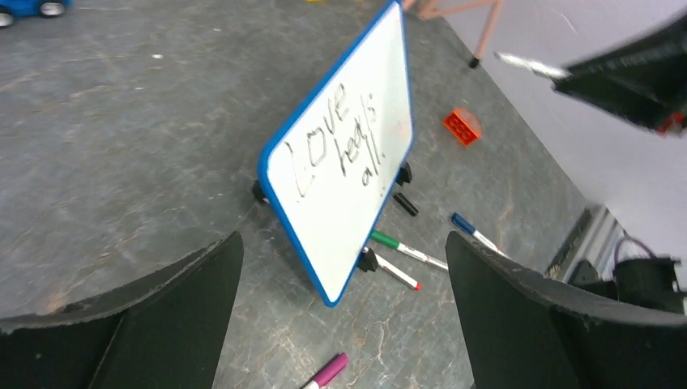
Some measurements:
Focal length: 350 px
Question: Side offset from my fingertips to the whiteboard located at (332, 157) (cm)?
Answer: 1.2 centimeters left

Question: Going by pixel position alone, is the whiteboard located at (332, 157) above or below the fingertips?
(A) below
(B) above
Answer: (B) above

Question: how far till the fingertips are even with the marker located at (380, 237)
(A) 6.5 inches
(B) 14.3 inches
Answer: (A) 6.5 inches

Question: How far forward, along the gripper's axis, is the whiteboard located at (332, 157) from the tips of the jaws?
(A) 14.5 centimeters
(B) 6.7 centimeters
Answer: (A) 14.5 centimeters

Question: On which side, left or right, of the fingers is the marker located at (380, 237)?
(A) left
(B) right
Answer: (B) right

